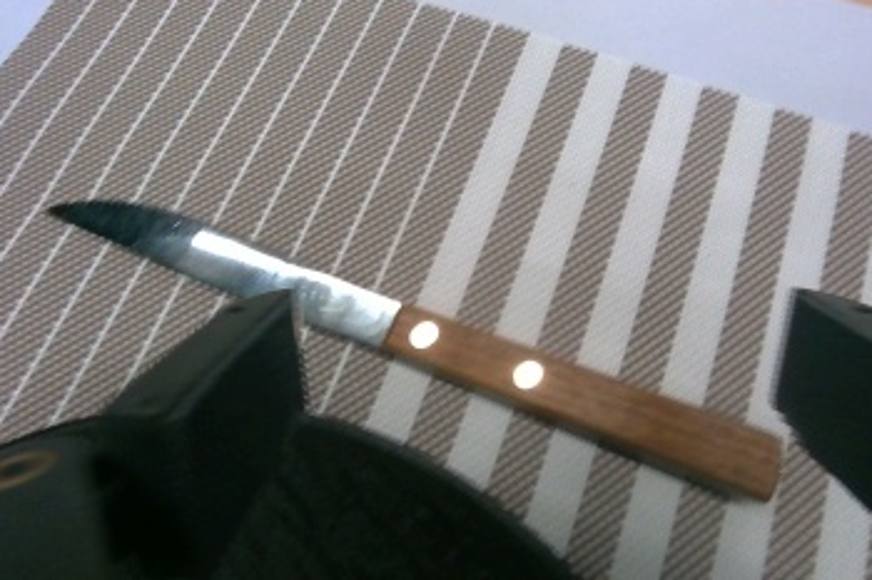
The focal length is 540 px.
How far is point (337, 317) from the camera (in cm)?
14.4
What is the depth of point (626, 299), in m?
0.145
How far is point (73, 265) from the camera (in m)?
0.150
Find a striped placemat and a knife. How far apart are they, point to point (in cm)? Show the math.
Striped placemat: at (584, 170), depth ≈ 15.7 cm
Knife: at (584, 404), depth ≈ 12.6 cm
Difference across the image ≈ 6.1 cm
Depth difference = 15.7 − 12.6 = 3.1 cm
Distance = √(difference across the image² + depth difference²) = √(6.1² + 3.1²) = 6.8 cm
